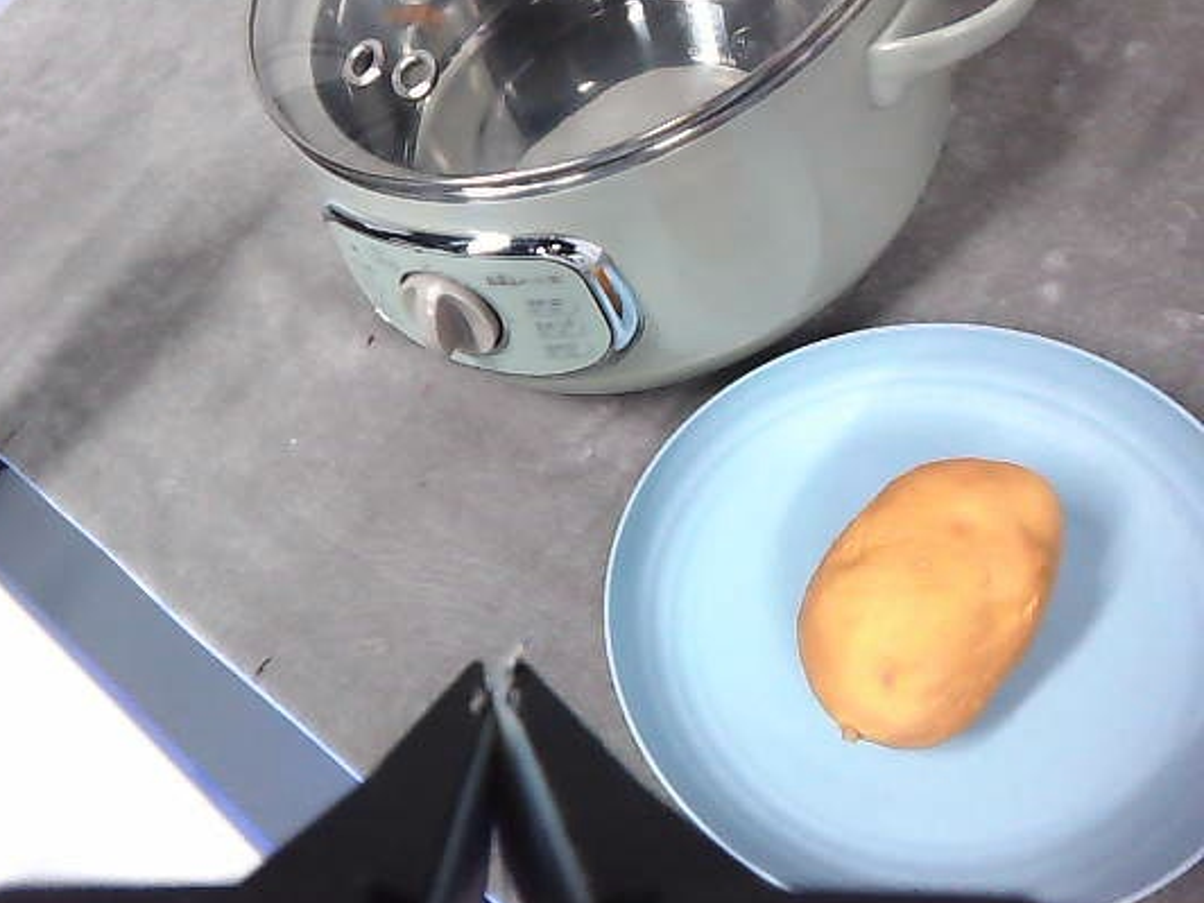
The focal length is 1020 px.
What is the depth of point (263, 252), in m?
0.539
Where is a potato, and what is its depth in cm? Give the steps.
Location: (924, 605)
Edge pixels: (842, 728), (1017, 466)
Apparent span = sqrt((1017 - 842)**2 + (728 - 466)**2) = 315 px
Physical span ~ 9.2 cm
Distance = focal length * physical span / apparent span = 1020 * 9.2 / 315 = 29.8 cm
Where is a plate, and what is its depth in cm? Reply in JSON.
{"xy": [1064, 804], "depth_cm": 30.2}
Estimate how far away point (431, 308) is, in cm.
35.7
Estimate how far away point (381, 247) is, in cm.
35.4
